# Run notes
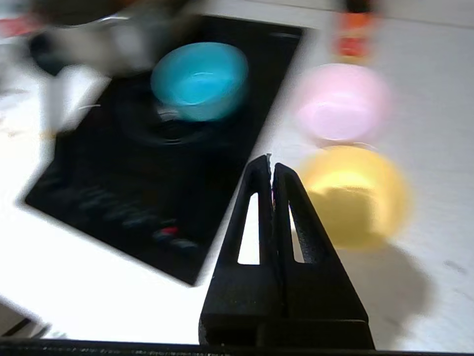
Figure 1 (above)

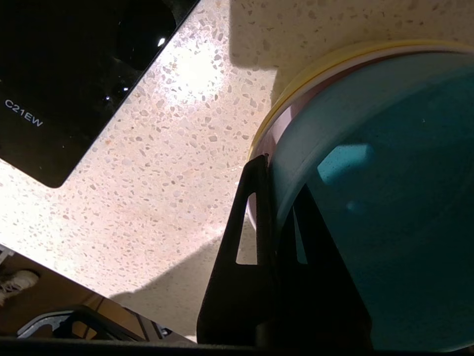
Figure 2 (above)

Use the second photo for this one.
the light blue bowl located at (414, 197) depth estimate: 6.6 in.
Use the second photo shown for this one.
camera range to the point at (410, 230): 6.7 in.
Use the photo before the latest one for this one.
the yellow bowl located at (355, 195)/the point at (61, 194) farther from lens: The point at (61, 194).
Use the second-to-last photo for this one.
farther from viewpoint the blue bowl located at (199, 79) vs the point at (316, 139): The blue bowl located at (199, 79).
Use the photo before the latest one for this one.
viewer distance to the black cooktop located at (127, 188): 17.5 in.
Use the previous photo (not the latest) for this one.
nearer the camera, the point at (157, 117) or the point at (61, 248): The point at (61, 248).
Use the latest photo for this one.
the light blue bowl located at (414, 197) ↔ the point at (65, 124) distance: 7.8 in.
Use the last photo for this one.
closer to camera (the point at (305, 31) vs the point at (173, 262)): The point at (305, 31).
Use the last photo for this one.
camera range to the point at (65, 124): 7.4 in.
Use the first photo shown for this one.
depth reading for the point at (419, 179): 14.7 in.
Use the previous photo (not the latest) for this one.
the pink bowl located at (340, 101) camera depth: 17.5 in.
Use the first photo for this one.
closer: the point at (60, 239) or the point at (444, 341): The point at (444, 341).
